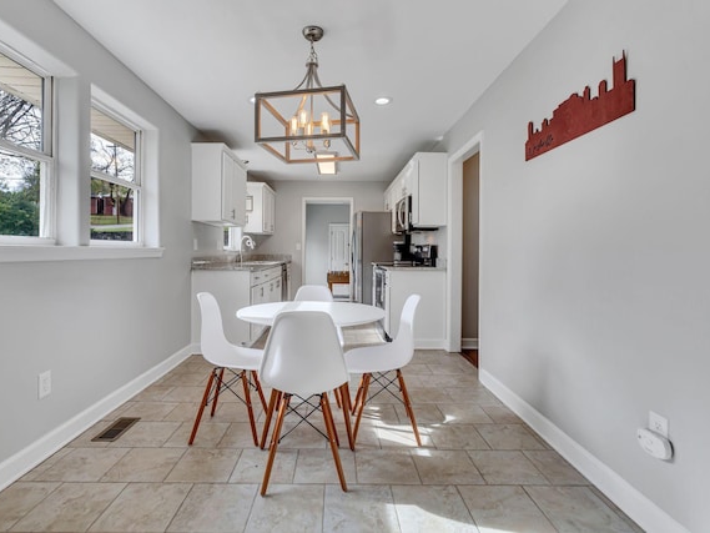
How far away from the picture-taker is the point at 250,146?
473cm

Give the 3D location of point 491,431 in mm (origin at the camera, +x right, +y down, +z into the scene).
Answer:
(799, 972, 2327)

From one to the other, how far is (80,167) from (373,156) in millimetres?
3546

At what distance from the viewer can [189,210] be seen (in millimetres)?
3898

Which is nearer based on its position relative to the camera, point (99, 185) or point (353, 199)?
point (99, 185)

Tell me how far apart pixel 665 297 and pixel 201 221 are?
12.6ft

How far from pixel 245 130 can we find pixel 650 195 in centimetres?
367

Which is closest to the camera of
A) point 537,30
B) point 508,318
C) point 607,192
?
point 607,192

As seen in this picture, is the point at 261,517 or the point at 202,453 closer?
the point at 261,517

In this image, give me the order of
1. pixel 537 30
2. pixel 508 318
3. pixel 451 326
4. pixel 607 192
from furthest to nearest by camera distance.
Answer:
pixel 451 326 → pixel 508 318 → pixel 537 30 → pixel 607 192

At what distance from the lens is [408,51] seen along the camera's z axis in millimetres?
2504

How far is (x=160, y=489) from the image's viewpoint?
1.70 meters

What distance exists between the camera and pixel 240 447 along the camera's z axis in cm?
208

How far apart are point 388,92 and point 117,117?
6.80 feet

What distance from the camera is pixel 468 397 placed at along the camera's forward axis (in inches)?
113

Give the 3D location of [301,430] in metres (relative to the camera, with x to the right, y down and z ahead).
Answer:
(-0.32, 0.96, 2.28)

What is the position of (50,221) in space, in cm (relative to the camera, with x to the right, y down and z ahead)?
(-173, -26, 216)

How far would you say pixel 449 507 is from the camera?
1.63m

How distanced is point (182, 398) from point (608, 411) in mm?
2572

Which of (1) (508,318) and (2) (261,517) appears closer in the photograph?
(2) (261,517)

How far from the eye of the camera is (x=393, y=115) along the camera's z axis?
368 centimetres

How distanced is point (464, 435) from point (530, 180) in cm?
157

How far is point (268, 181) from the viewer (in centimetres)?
668
